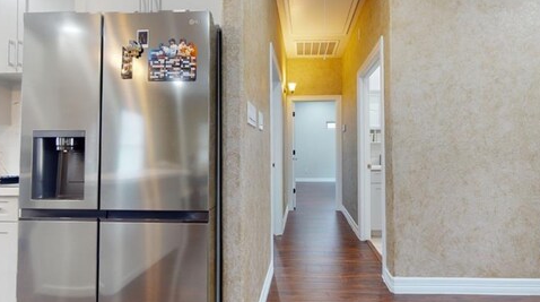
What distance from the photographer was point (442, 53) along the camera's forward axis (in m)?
2.42

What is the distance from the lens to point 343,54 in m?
5.17

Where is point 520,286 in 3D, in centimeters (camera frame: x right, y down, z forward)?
(205, 111, 235)

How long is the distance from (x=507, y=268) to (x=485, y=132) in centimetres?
113

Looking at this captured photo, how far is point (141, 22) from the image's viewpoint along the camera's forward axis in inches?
59.7

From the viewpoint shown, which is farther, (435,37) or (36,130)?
(435,37)

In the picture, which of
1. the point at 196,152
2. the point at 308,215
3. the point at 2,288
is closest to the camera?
the point at 196,152

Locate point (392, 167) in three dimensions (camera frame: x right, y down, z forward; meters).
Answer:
(1.03, 0.14, 2.48)

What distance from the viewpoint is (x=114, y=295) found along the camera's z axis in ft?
4.96

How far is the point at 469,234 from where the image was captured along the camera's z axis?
7.87ft

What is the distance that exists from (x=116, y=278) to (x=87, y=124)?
0.74m

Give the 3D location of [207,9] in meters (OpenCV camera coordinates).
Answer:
(-0.34, -0.78, 1.70)

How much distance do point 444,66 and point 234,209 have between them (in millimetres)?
2086

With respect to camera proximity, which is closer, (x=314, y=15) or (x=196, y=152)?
(x=196, y=152)

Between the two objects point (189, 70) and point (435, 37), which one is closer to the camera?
point (189, 70)

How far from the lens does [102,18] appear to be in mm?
1535

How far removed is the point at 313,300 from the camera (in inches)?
94.9

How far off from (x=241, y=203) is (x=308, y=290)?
1405mm

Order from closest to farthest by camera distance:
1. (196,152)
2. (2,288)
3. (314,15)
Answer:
(196,152)
(2,288)
(314,15)

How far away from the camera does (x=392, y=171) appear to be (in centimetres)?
249

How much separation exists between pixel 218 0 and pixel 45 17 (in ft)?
2.73

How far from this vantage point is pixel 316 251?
351 centimetres

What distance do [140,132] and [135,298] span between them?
0.77 m
